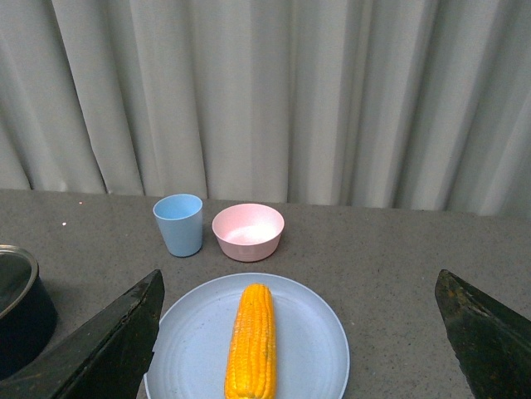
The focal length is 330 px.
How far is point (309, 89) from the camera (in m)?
0.595
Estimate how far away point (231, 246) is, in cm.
52.1
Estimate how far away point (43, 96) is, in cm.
61.0
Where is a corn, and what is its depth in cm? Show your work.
Pixel: (251, 343)
Endpoints: (231, 341), (275, 341)
Apparent size = 275 − 231 = 44 px
Real size ≈ 4.9 cm
Depth = focal length × real size ÷ apparent size = 330 × 4.9 ÷ 44 = 36.8 cm
